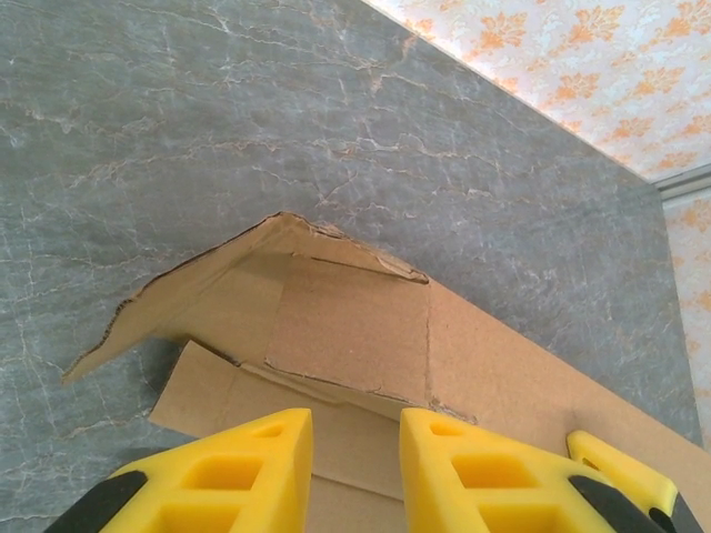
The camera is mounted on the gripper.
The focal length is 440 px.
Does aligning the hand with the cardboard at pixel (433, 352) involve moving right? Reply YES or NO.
YES

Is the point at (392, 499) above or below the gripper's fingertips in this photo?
below

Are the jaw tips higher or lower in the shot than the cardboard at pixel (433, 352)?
lower

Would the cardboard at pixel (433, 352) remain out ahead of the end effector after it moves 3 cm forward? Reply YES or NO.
YES

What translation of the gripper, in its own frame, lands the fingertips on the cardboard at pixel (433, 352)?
2.7 cm to the right; 2.1 cm down; 5.5 cm forward

